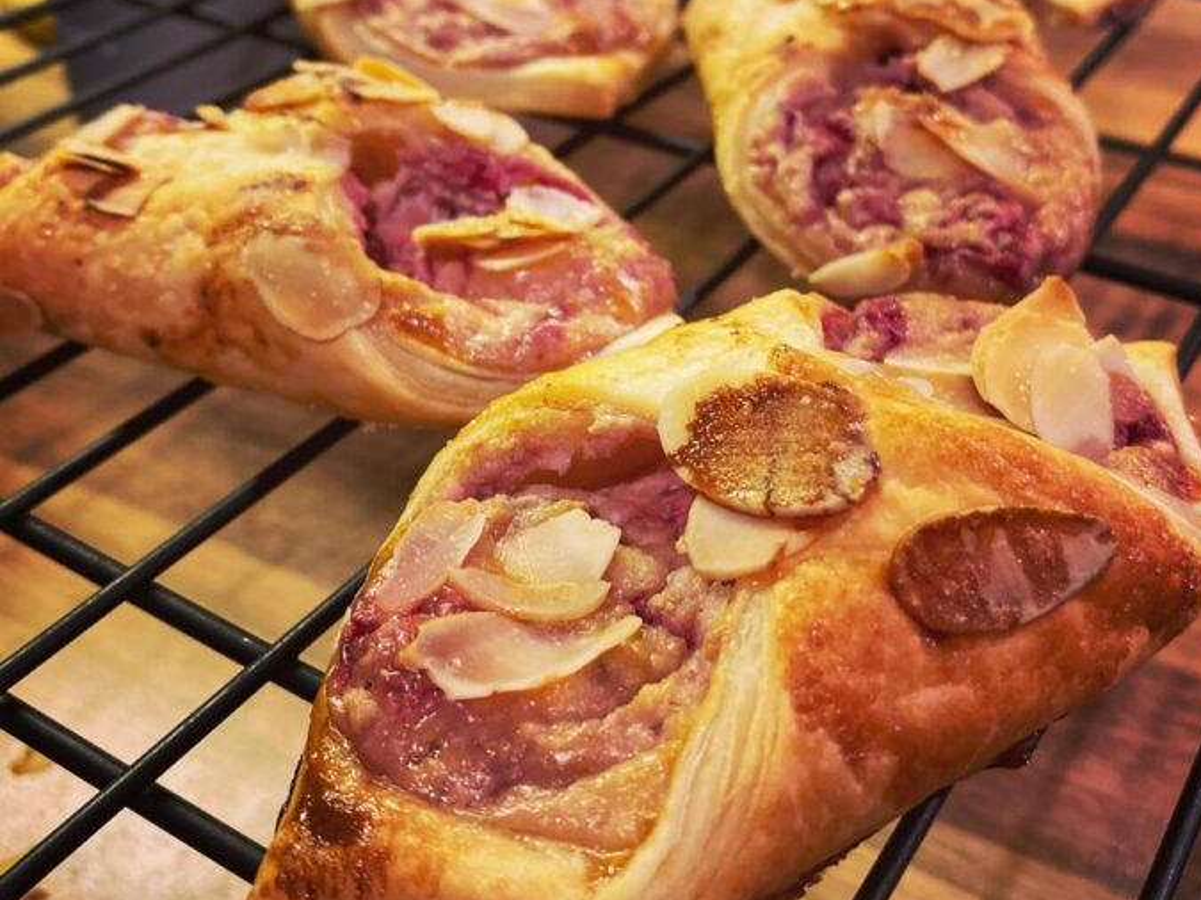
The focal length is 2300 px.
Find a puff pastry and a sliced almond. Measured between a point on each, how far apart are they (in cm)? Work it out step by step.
Puff pastry: at (728, 630), depth ≈ 19.9 cm
Sliced almond: at (504, 653), depth ≈ 20.0 cm
Offset across the image ≈ 2.0 cm
Depth offset = 20.0 − 19.9 = 0.1 cm
Distance = √(offset across the image² + depth offset²) = √(2.0² + 0.1²) = 2.0 cm
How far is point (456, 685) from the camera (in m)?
0.198
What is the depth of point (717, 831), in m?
0.191
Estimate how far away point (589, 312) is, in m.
0.257
